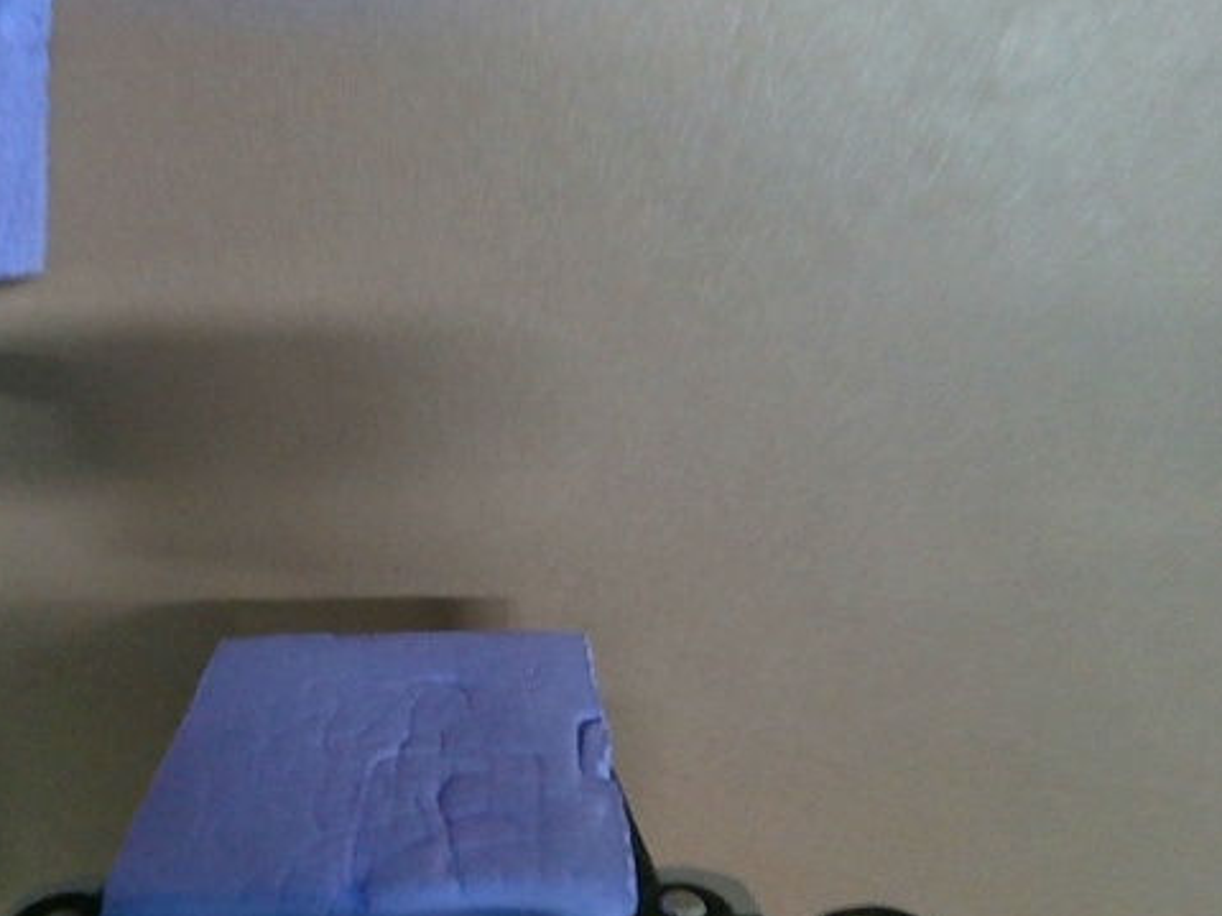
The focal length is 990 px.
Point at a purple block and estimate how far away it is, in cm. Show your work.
Location: (376, 858)
Edges: (126, 844), (628, 844)
Size in pixels = 628 - 126 = 502 px
Actual size ≈ 5.7 cm
Distance from the camera = focal length * actual size / size in pixels = 990 * 5.7 / 502 = 11.2 cm
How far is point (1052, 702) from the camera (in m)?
0.193
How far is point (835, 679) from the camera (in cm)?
19.4
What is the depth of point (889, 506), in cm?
18.6
